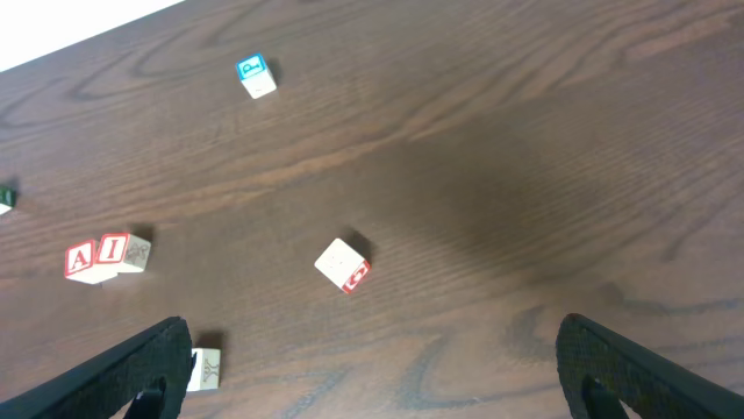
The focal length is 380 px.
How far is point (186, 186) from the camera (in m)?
0.398
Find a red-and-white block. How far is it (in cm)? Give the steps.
Location: (342, 263)
Opposite edges: (326, 251), (360, 280)
Apparent size = √((360 - 326)² + (280 - 251)²) = 45 px
Actual size ≈ 3.8 cm
Distance = focal length · actual size / apparent size = 380 · 3.8 / 45 = 32.1 cm
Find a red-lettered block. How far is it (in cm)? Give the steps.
Location: (84, 271)
Opposite edges: (80, 244), (94, 283)
Apparent size = √((94 - 80)² + (283 - 244)²) = 41 px
Actual size ≈ 4.1 cm
Distance = focal length · actual size / apparent size = 380 · 4.1 / 41 = 38.0 cm
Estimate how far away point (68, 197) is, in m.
0.424
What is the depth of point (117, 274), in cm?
37.0
